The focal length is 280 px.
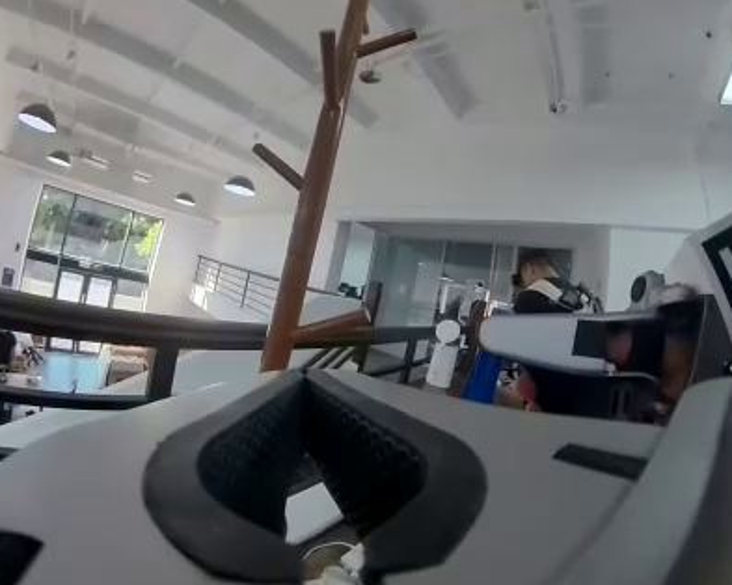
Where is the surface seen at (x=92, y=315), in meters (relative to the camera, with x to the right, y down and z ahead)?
(-0.589, 0.085, 0.450)

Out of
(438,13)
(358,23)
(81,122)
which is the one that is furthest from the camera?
(81,122)

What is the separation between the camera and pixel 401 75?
2.643 metres

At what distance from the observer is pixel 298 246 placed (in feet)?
0.969

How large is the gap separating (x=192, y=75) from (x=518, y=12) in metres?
4.028

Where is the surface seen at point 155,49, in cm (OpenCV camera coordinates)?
(-266.0, -310.1, 210.9)

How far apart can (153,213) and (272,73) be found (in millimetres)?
4122

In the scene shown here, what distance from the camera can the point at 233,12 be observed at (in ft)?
5.903

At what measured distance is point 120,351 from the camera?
4.288 m

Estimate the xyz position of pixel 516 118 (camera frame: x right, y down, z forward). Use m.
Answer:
(2.022, -2.083, 3.026)

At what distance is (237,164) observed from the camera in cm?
493.8

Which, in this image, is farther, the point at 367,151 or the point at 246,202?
the point at 246,202

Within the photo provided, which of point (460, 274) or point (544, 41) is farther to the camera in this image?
point (460, 274)

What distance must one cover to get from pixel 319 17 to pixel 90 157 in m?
5.145

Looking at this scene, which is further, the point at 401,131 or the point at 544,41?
the point at 401,131

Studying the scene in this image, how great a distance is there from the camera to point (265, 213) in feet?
17.392

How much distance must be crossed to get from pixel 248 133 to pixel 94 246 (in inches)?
162.01

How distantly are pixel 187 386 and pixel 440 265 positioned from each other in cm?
440.6

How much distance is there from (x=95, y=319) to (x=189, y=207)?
241.78 inches

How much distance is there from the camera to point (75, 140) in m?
3.066

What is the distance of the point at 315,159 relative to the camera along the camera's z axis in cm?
29.0

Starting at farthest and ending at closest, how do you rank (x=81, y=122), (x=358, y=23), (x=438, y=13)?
(x=81, y=122) → (x=438, y=13) → (x=358, y=23)

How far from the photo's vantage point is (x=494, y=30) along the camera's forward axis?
1.830m
